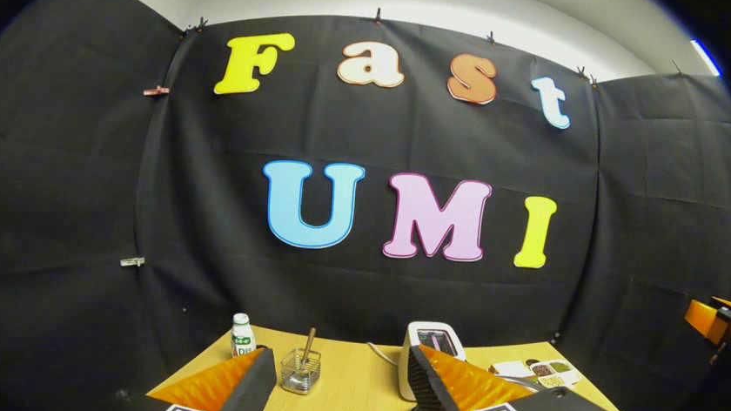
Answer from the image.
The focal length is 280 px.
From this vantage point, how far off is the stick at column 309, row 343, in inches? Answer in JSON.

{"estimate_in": 24.6}

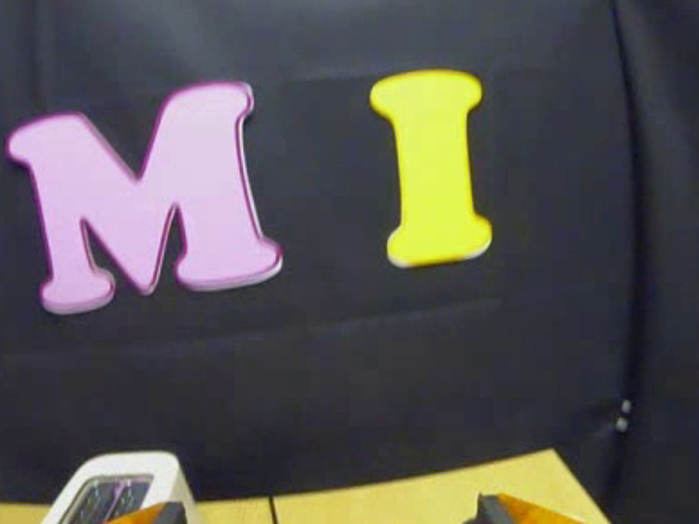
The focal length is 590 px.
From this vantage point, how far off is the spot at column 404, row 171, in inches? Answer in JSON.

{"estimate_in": 32.3}

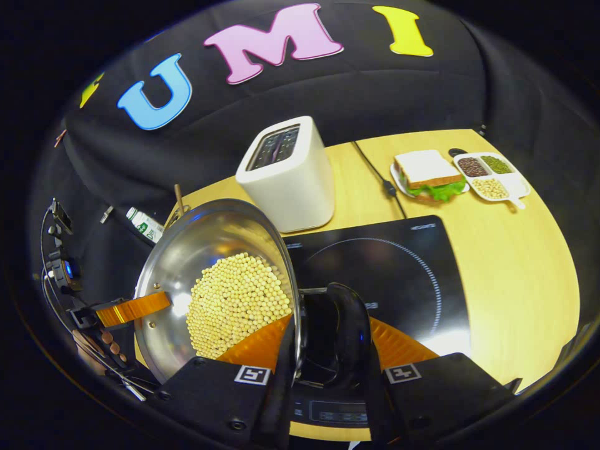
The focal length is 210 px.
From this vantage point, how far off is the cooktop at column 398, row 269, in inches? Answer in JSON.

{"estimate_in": 8.6}

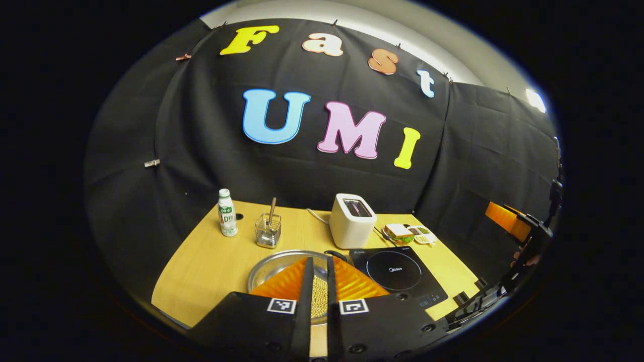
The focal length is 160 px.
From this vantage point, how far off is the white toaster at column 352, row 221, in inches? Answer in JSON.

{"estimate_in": 20.4}

